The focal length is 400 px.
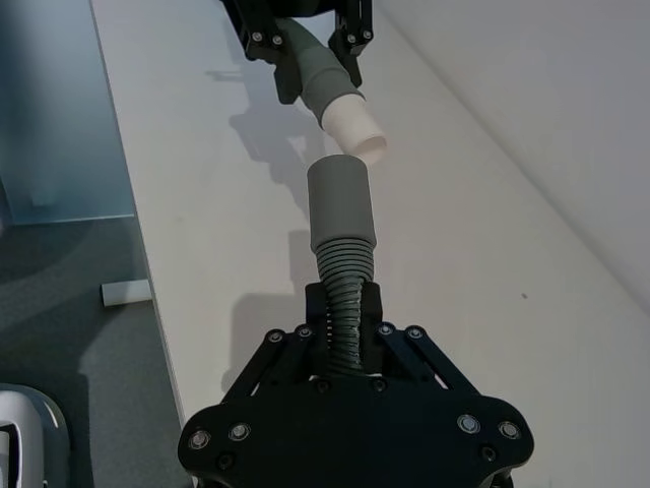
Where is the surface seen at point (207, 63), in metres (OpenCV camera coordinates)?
(-0.137, -0.207, 0.455)

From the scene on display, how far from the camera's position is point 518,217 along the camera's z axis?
450mm

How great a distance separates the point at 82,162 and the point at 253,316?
1.170m

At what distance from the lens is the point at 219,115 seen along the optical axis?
0.412 m

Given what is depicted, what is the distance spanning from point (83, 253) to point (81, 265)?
47 millimetres

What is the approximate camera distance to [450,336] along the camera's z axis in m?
0.329

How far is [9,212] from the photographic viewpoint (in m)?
1.242

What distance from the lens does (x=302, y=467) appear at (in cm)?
9.7

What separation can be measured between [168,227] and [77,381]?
96.3cm

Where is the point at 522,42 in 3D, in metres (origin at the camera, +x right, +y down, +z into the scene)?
(0.266, -0.274, 0.537)

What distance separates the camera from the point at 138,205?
0.323m

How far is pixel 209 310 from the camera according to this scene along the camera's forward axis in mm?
284

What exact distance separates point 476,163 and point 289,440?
1.517 ft

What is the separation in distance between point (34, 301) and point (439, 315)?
122.5 cm

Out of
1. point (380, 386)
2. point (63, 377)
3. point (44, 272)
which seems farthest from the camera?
point (44, 272)

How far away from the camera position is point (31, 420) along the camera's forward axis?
0.662 m

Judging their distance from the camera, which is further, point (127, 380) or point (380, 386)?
point (127, 380)

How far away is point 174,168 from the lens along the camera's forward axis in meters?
0.356

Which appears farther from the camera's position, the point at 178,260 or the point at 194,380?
the point at 178,260

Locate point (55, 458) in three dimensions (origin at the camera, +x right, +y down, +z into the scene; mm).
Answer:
(-593, 468, 862)

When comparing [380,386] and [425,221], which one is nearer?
[380,386]

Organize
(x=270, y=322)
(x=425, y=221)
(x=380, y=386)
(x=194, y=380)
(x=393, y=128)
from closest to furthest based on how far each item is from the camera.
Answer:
(x=380, y=386)
(x=194, y=380)
(x=270, y=322)
(x=425, y=221)
(x=393, y=128)

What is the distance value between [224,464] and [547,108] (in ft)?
1.890
